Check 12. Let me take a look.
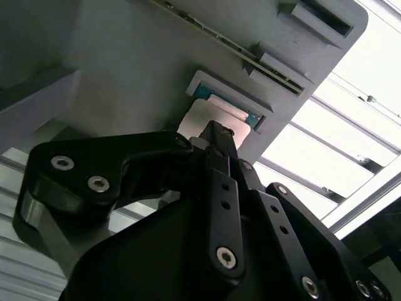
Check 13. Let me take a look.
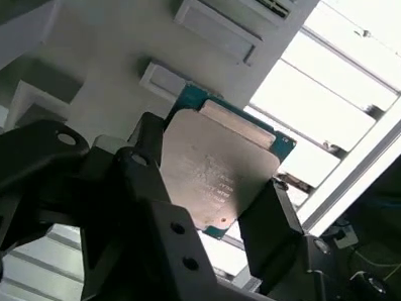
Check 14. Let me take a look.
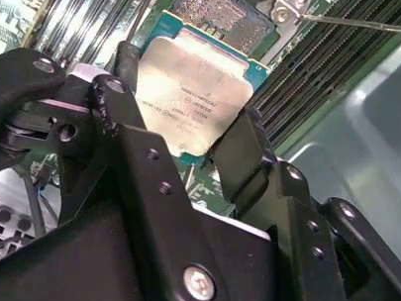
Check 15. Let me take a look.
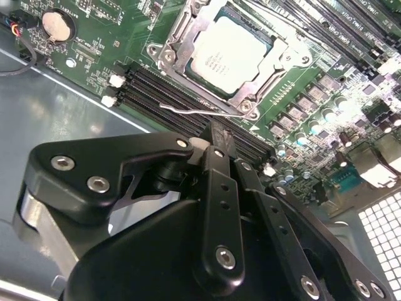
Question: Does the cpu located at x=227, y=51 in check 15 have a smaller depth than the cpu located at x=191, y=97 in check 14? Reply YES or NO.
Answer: NO

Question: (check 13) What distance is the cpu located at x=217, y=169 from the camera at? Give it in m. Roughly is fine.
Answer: 0.14 m

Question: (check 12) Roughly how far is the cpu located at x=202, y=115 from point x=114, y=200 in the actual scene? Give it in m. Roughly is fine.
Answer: 0.10 m

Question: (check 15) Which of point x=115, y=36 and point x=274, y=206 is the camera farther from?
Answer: point x=115, y=36

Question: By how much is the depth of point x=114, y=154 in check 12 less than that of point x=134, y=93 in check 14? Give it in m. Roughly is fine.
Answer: 0.03 m

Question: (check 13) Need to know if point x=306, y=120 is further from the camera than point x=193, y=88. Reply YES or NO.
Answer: YES

